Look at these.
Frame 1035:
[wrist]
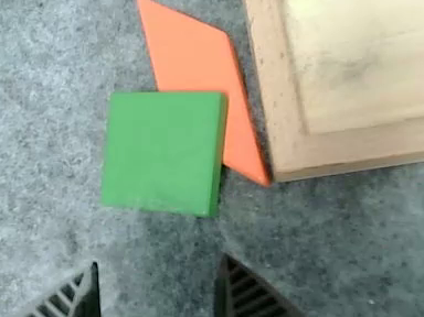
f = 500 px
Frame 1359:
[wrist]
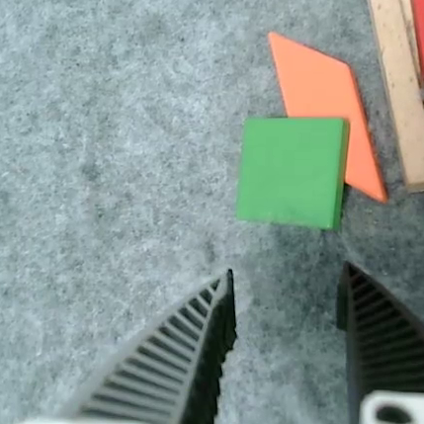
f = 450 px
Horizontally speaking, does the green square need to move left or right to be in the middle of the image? left
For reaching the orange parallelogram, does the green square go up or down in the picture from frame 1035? up
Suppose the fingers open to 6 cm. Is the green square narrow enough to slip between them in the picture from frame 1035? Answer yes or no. yes
